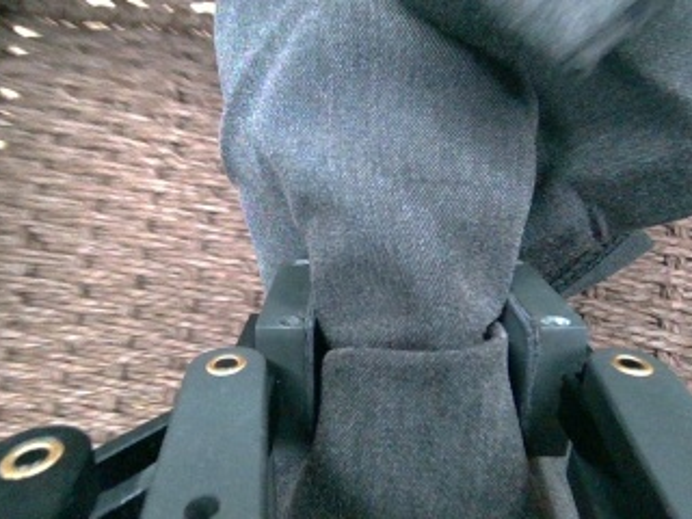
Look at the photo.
Between the cloth at (392, 217) and the spot at (156, 353), which is at greater depth? Answer: spot at (156, 353)
